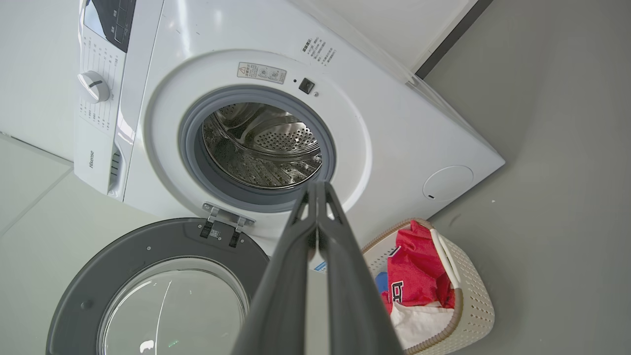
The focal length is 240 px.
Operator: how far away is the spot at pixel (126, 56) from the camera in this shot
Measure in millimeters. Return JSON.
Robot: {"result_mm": 395}
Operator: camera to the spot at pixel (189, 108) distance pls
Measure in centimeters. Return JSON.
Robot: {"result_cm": 46.2}
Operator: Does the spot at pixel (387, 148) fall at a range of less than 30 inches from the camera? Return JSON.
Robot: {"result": true}
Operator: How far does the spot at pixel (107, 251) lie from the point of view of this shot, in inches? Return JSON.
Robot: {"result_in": 19.6}
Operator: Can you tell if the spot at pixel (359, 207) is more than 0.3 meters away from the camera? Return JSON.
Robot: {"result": true}
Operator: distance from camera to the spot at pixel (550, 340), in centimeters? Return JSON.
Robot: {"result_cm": 36.4}
